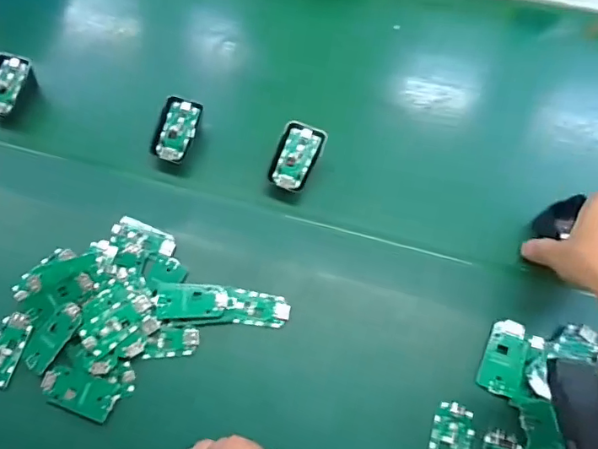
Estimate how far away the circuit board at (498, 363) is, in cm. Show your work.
Edge pixels: (517, 322), (495, 395)
True span ≈ 6.6 cm
Apparent span = √((517 - 495)² + (395 - 322)²) = 76 px
Focal length ≈ 480 px
Distance = focal length × true span / apparent span = 480 × 6.6 / 76 = 41.7 cm
